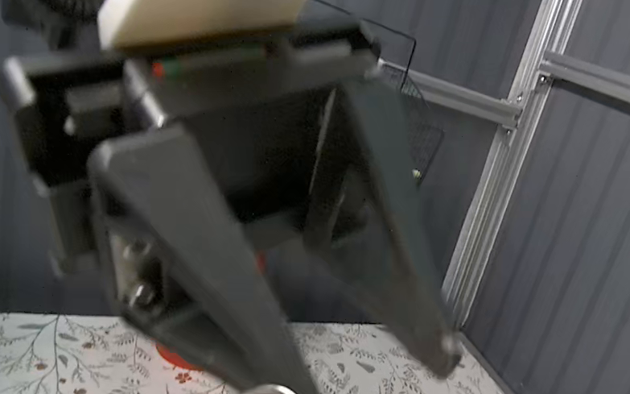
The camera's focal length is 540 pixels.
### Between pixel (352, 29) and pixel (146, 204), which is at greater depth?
pixel (352, 29)

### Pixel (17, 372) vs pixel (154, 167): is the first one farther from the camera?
yep

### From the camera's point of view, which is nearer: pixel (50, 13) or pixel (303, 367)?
pixel (303, 367)

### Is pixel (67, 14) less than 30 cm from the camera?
yep

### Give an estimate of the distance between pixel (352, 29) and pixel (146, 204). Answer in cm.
approximately 8.7 cm

